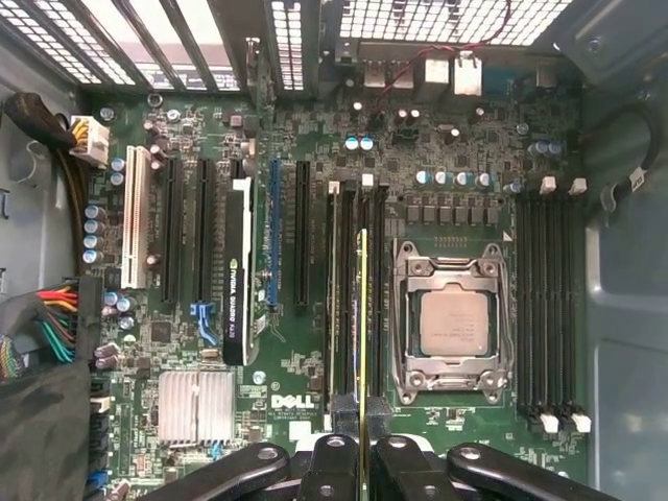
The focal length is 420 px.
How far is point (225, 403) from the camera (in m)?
0.245
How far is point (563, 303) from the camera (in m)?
0.268
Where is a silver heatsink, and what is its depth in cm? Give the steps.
Location: (197, 405)
Edges: (158, 407), (234, 407)
Span in the image = 234 − 158 = 76 px
Physical span ≈ 4.4 cm
Distance = focal length × physical span / span in the image = 420 × 4.4 / 76 = 24.3 cm
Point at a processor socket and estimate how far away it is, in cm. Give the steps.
Location: (452, 324)
Edges: (450, 257), (453, 389)
Span in the image = √((453 − 450)² + (389 − 257)²) = 132 px
Physical span ≈ 8.3 cm
Distance = focal length × physical span / span in the image = 420 × 8.3 / 132 = 26.4 cm
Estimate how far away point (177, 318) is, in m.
0.257
